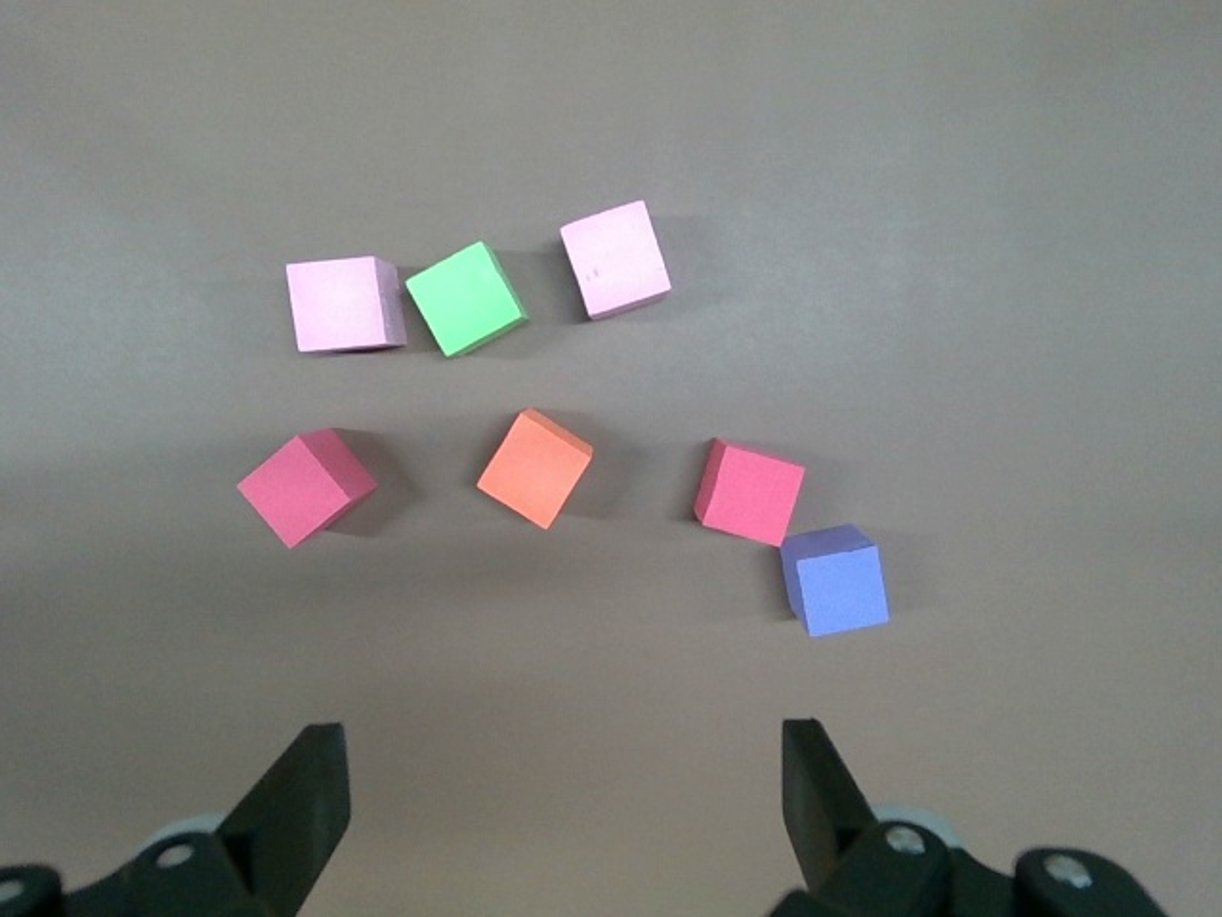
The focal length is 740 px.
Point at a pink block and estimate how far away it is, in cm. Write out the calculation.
Pixel: (312, 482)
Edges: (264, 519), (349, 451)
Size in the image = sqrt((349 - 264)**2 + (519 - 451)**2) = 109 px
Physical size ~ 7.8 cm
Depth = focal length * physical size / size in the image = 740 * 7.8 / 109 = 53.0 cm
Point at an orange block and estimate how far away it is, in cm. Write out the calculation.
Pixel: (541, 459)
Edges: (512, 507), (560, 427)
Size in the image = sqrt((560 - 512)**2 + (507 - 427)**2) = 93 px
Physical size ~ 6.6 cm
Depth = focal length * physical size / size in the image = 740 * 6.6 / 93 = 52.5 cm
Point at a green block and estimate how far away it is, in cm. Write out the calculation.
Pixel: (468, 304)
Edges: (445, 261), (488, 341)
Size in the image = sqrt((488 - 445)**2 + (341 - 261)**2) = 91 px
Physical size ~ 6.2 cm
Depth = focal length * physical size / size in the image = 740 * 6.2 / 91 = 50.4 cm
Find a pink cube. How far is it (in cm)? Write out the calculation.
Pixel: (749, 488)
Edges: (703, 480), (793, 506)
Size in the image = sqrt((793 - 703)**2 + (506 - 480)**2) = 94 px
Physical size ~ 6.6 cm
Depth = focal length * physical size / size in the image = 740 * 6.6 / 94 = 52.0 cm
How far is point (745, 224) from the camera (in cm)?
55.3
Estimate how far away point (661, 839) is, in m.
0.625
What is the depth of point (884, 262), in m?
0.555
